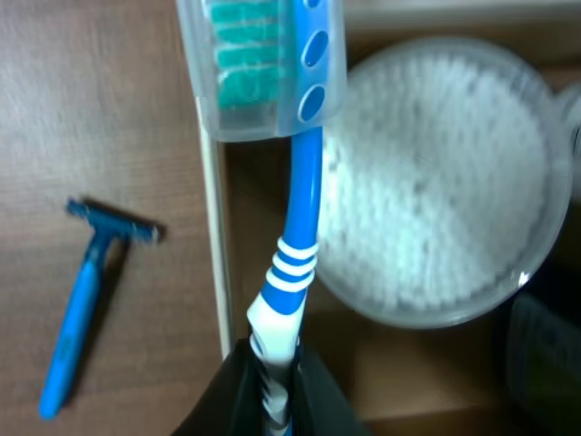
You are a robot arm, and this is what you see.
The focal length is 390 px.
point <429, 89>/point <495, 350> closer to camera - point <429, 89>
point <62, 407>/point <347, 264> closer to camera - point <347, 264>
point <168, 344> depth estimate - 0.203 meters
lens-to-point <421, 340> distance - 0.214 meters
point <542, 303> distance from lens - 0.187 meters
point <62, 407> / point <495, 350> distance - 0.237 meters
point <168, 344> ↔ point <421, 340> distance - 0.135 meters
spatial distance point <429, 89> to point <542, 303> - 0.133 meters
